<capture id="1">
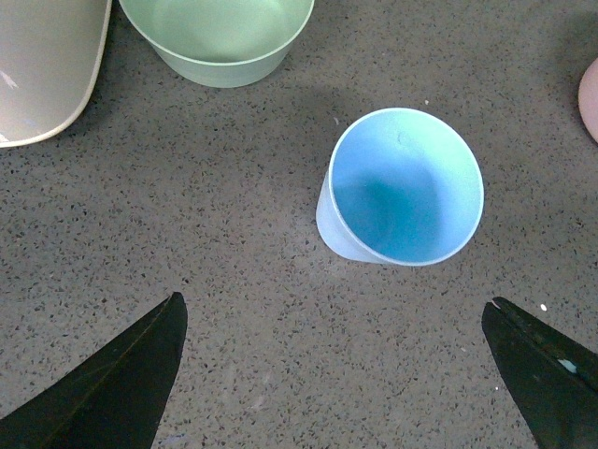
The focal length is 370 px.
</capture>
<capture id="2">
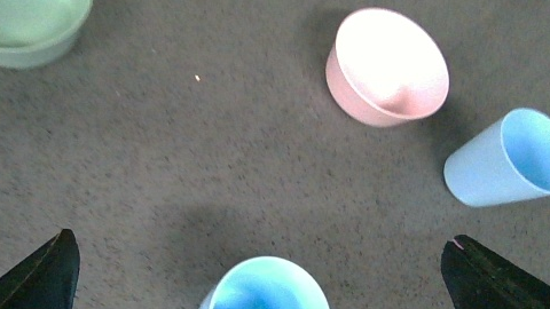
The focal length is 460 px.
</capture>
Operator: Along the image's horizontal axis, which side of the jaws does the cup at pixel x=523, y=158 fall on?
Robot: right
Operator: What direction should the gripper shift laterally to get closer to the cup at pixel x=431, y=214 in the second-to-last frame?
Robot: right
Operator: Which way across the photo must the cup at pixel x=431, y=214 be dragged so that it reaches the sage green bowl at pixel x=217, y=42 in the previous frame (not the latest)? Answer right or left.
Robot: left
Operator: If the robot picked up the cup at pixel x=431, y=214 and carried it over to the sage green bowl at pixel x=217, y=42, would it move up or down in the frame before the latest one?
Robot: up
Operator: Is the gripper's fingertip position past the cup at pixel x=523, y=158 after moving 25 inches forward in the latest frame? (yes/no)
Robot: yes
